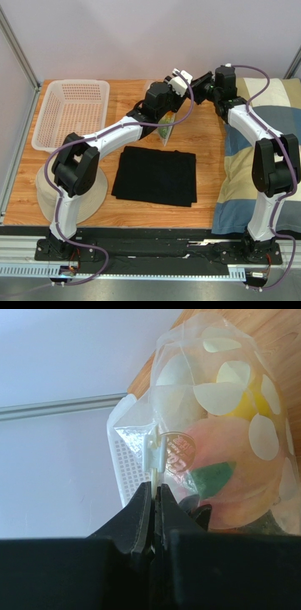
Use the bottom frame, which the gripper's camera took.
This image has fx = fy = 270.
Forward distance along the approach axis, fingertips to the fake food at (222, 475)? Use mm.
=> 15 mm
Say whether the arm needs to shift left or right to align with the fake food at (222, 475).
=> Right
